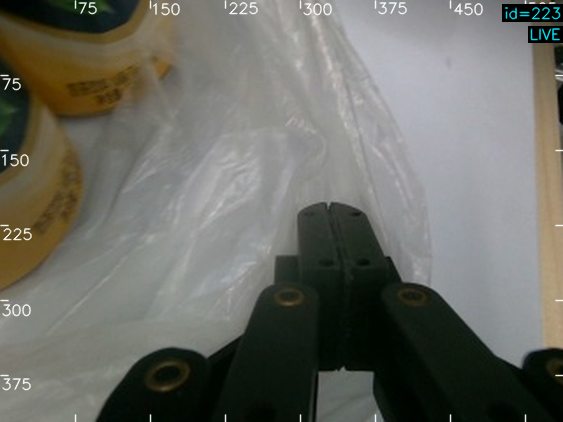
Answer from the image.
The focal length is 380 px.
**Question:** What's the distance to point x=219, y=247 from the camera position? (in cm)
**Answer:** 9.5 cm.

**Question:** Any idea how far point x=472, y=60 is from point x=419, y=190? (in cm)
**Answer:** 7.5 cm.

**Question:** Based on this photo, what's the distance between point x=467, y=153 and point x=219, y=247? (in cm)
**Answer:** 9.7 cm.

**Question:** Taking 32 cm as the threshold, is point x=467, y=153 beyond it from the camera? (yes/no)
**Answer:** No.

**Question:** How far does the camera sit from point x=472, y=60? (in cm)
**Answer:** 15.5 cm.

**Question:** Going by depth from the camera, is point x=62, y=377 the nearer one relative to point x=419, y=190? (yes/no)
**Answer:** Yes.

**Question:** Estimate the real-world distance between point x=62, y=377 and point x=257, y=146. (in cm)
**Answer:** 7.3 cm.

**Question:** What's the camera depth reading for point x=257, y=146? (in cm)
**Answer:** 11.0 cm.

